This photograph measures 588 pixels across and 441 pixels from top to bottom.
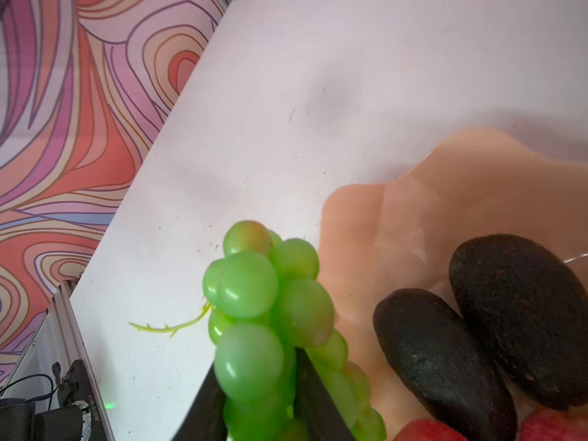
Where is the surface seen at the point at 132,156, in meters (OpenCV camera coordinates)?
(-0.384, -0.143, 0.536)

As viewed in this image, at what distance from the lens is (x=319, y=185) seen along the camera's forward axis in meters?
0.302

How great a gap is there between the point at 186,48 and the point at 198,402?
2.210 ft

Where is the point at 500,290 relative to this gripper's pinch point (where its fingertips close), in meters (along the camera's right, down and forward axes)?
(0.134, -0.011, 0.071)

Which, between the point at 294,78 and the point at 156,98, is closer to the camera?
the point at 294,78

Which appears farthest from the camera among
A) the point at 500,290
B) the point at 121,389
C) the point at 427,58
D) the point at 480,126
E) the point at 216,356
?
the point at 121,389

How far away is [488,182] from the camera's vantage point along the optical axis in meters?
0.199

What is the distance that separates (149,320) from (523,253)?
1.395ft

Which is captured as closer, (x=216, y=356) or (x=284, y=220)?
(x=216, y=356)

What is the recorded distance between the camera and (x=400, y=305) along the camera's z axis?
0.184 m

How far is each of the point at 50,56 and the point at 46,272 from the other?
41.8 centimetres

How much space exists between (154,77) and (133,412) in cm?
59.1

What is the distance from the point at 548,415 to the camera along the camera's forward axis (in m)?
0.149

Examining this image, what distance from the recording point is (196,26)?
1.767ft

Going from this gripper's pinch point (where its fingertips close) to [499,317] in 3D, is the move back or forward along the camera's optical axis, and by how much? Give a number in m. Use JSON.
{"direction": "forward", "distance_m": 0.070}

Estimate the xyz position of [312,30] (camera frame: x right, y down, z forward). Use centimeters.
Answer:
(2.6, -27.0, 38.2)

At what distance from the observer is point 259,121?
0.378 m

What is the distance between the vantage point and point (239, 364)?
66 millimetres

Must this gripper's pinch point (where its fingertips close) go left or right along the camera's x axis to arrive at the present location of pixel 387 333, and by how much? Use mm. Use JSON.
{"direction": "right", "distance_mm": 78}

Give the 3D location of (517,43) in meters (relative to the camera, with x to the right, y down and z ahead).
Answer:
(0.202, -0.152, 0.258)

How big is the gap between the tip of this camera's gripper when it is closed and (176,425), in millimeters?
299

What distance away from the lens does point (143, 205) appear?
454 millimetres

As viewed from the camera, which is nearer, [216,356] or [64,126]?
[216,356]

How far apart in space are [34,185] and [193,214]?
1.150 feet

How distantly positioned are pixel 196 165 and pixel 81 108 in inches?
10.65

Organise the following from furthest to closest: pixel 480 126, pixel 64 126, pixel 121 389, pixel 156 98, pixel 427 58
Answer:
pixel 156 98, pixel 64 126, pixel 121 389, pixel 427 58, pixel 480 126

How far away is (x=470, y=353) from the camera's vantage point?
0.166 metres
